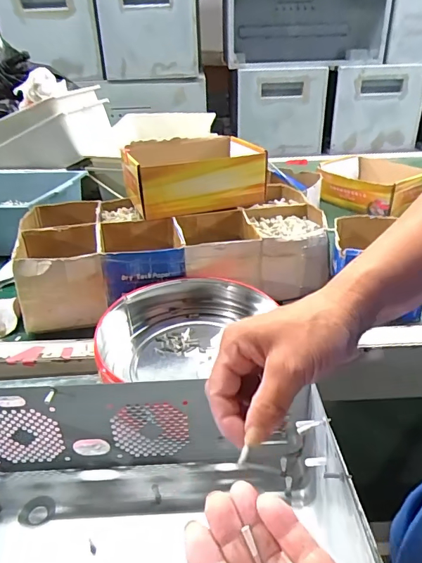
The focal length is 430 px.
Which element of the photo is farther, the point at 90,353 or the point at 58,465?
the point at 90,353

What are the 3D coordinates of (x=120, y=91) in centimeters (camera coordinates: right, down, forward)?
(-30.4, -64.0, 144.5)

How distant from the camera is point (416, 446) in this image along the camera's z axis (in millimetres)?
1246

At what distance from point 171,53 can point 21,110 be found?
2.086ft

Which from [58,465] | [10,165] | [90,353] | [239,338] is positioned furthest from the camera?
[10,165]

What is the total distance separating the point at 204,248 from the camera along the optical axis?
63.9 cm

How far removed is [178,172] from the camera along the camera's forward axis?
702 mm

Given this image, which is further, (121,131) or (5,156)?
(121,131)

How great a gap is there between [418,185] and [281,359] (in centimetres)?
93.6

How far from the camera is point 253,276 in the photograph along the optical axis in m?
0.68

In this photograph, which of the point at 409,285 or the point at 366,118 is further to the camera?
the point at 366,118

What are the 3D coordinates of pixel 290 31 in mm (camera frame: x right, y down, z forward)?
(307, -961, 1652)

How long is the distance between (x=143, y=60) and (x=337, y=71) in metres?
0.67

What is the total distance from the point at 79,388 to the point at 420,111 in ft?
5.22

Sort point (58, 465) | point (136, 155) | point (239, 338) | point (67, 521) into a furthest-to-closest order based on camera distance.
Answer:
point (136, 155), point (58, 465), point (67, 521), point (239, 338)

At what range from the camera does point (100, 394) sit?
1.295ft

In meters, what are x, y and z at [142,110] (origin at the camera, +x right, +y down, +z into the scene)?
(-0.237, -0.591, 1.483)

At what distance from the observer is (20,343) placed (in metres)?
0.63

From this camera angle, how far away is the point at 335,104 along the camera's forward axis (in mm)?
1523

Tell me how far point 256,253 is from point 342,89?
3.659 feet

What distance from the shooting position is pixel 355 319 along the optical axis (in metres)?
0.26

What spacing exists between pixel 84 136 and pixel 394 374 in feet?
2.94

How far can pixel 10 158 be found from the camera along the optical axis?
3.658 ft
